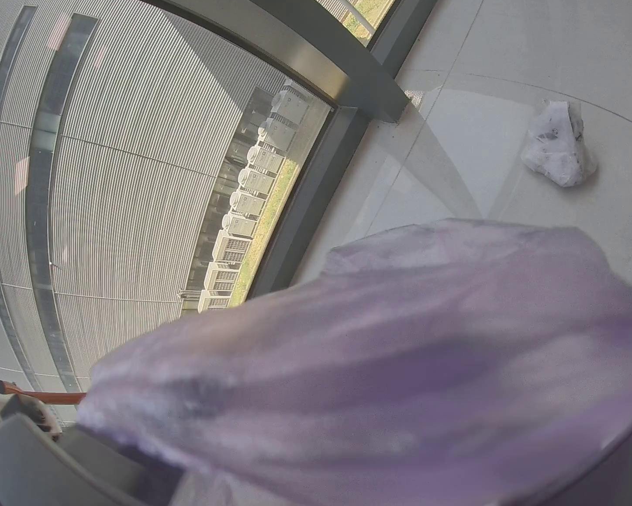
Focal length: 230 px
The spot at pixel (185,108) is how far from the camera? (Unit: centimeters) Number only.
35.0
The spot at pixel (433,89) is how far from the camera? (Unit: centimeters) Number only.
34.6
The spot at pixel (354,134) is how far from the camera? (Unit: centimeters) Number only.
45.8
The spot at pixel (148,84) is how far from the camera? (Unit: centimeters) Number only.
29.1
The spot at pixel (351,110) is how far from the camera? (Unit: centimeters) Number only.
43.8
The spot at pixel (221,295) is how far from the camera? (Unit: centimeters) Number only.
63.9
